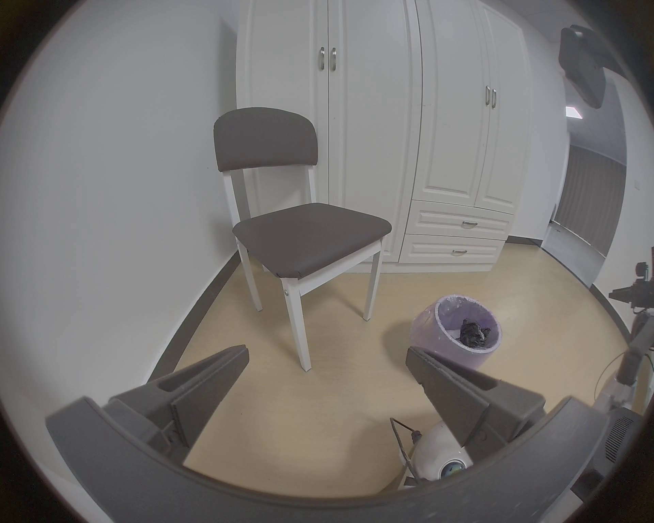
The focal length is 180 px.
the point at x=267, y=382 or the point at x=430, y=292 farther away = point at x=430, y=292
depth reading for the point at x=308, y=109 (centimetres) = 58
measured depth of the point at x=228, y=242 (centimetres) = 100
